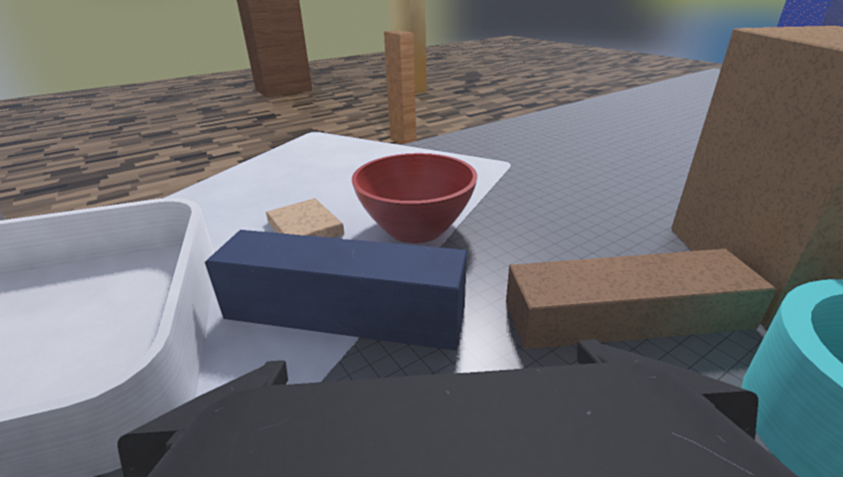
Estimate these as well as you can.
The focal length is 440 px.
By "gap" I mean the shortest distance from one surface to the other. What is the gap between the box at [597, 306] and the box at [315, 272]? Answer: roughly 2.6 cm
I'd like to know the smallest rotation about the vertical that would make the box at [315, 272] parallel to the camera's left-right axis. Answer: roughly 12°
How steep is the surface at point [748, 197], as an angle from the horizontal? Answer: roughly 90°
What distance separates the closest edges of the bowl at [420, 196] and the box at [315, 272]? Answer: roughly 4.4 cm
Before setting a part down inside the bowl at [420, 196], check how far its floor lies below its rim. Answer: roughly 4.0 cm
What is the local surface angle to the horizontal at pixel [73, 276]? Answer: roughly 0°
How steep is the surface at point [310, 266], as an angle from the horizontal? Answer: roughly 1°
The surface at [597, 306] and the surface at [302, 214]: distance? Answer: roughly 23.0 cm
